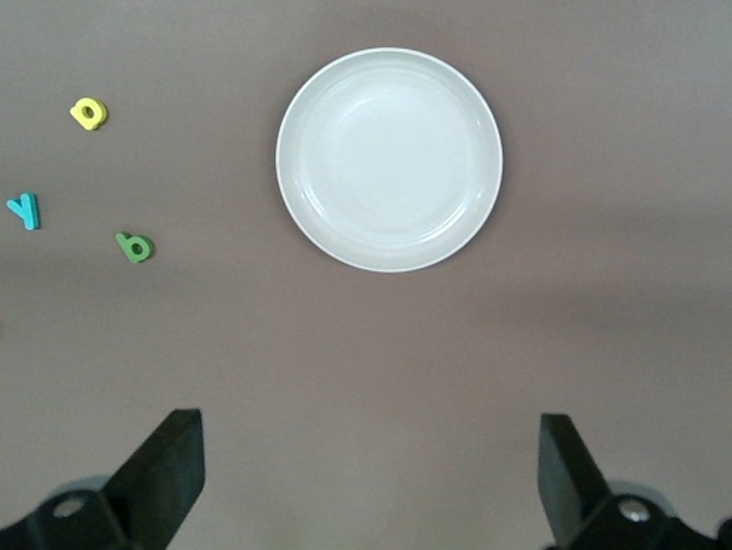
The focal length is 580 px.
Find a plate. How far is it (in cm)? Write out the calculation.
Pixel: (388, 151)
Edge pixels: (276, 160), (501, 160)
Apparent span = 501 - 276 = 225 px
Real span ≈ 19.8 cm
Distance from the camera = focal length × real span / apparent span = 580 × 19.8 / 225 = 51.0 cm
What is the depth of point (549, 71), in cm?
50.6
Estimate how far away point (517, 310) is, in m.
0.560
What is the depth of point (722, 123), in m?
0.515
